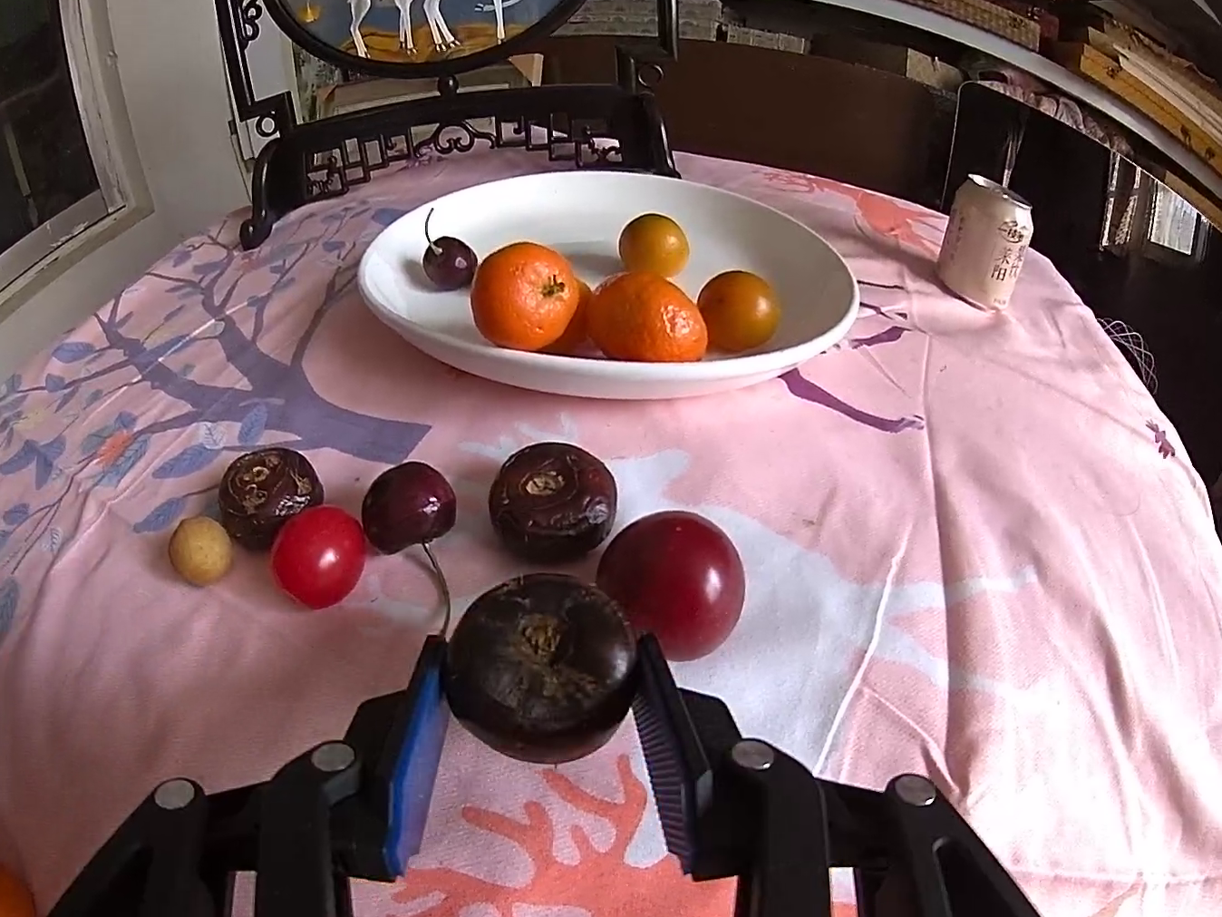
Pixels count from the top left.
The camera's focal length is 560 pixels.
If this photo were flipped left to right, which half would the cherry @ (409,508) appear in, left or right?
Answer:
right
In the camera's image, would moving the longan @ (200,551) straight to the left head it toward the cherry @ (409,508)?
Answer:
no
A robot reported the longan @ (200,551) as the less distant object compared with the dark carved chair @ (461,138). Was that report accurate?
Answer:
yes
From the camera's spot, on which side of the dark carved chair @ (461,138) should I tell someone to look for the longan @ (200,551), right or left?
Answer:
left
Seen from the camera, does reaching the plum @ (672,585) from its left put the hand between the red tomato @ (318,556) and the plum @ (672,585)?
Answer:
yes
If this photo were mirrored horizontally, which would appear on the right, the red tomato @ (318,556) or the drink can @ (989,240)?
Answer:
the red tomato
